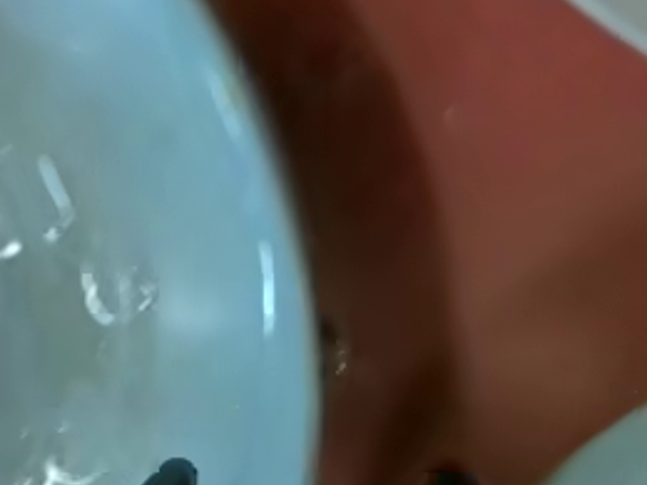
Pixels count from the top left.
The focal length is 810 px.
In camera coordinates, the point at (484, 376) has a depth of 123 millimetres.
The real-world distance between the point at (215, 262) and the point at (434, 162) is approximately 39 millimetres.
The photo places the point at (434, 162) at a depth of 114 millimetres.
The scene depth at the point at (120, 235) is 133 millimetres.
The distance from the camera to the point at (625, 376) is 116 millimetres.
